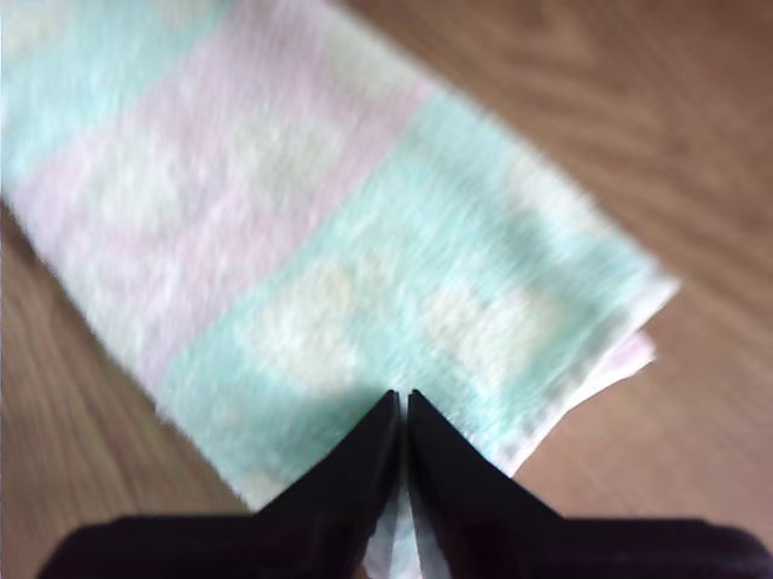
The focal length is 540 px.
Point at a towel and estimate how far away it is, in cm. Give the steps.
Position in the image: (303, 241)
Endpoints: (135, 377), (428, 73)
Size in pixels = sqrt((428 - 135)^2 + (377 - 73)^2) = 422 px
Physical size: about 12.9 cm
Distance from the camera = focal length * physical size / size in pixels = 540 * 12.9 / 422 = 16.5 cm
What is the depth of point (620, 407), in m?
0.149
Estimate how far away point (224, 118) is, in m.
0.174
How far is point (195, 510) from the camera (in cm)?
15.5
